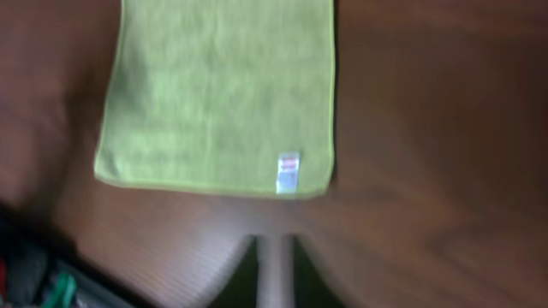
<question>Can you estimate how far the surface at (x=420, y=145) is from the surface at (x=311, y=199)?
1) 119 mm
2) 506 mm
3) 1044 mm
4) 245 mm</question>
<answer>1) 119 mm</answer>
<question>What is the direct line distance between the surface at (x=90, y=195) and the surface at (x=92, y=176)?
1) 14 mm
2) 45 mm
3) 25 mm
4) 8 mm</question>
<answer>3) 25 mm</answer>
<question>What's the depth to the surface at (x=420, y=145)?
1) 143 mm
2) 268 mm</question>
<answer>2) 268 mm</answer>
